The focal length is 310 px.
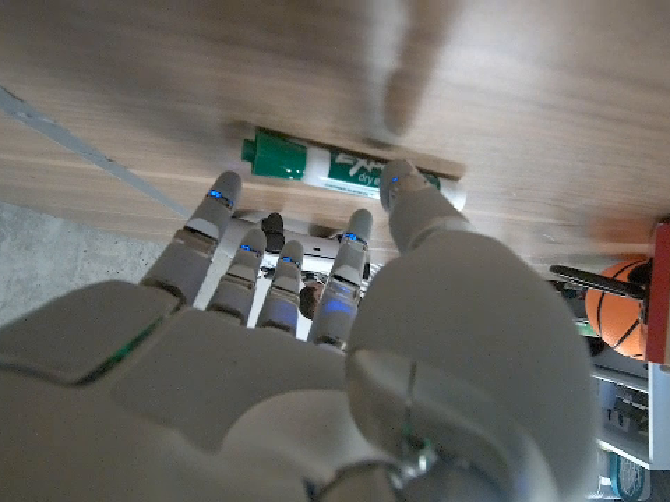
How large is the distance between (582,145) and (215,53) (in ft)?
0.48

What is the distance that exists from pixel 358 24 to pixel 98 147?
17.1cm

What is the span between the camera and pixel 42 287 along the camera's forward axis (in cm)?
43.3

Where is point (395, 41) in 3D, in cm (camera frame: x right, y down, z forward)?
(1.7, -5.3, 8.6)

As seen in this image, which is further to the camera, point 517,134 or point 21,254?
point 21,254

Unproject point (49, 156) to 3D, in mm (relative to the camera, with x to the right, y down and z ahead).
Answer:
(-185, -56, 200)

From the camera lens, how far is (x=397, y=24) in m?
0.08

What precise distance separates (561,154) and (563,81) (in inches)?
2.16

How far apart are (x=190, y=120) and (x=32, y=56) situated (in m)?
0.05

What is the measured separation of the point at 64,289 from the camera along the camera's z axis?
476 mm

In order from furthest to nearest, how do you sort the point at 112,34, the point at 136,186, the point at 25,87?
the point at 136,186
the point at 25,87
the point at 112,34

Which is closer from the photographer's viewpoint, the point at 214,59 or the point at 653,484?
the point at 214,59

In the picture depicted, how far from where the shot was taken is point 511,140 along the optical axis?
0.432ft

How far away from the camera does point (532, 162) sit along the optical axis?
15.0 cm

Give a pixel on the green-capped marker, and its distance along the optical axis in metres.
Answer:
[346, 166], 0.148 metres

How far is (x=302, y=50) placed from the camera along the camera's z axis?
9.3 centimetres

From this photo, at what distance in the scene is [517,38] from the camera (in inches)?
3.23

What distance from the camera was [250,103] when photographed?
12.2 cm
